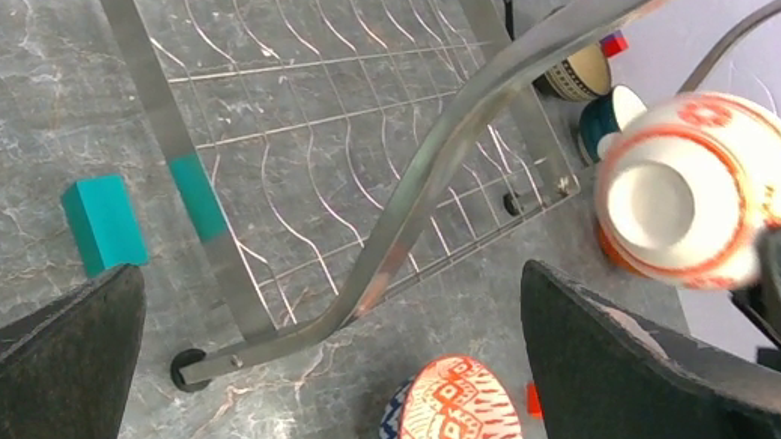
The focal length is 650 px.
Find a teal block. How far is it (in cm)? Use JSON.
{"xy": [104, 230], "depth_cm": 33.2}
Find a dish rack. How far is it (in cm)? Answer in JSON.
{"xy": [334, 74], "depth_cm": 52.7}
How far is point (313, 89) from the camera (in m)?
0.504
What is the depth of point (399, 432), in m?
0.373
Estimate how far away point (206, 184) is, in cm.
32.1
